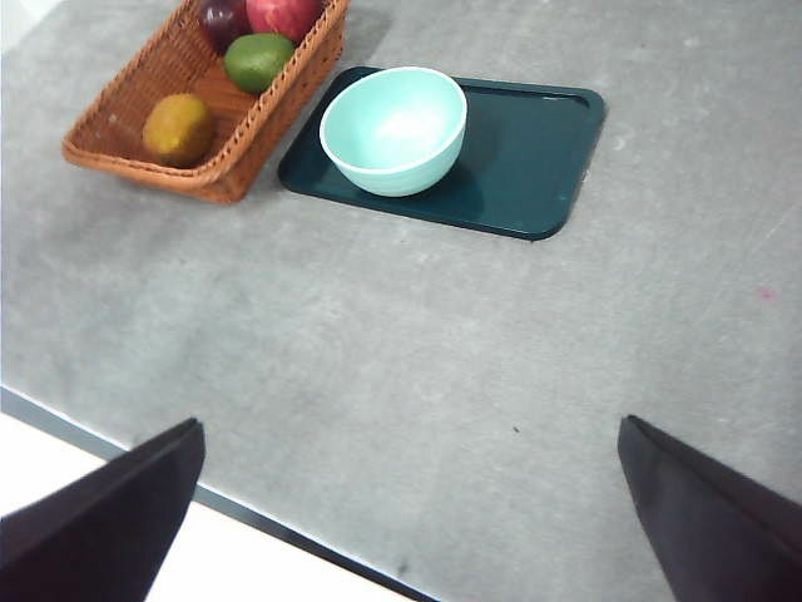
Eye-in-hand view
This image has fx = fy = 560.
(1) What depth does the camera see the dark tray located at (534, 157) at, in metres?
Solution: Somewhere near 0.474 m.
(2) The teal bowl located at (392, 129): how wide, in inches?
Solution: Looks like 4.7 in.
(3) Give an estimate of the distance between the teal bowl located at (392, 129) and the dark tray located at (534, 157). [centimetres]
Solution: They're about 12.7 cm apart.
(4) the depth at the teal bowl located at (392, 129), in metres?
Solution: About 0.504 m from the camera.
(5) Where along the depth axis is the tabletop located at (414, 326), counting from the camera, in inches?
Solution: The tabletop located at (414, 326) sits about 16.4 in away.
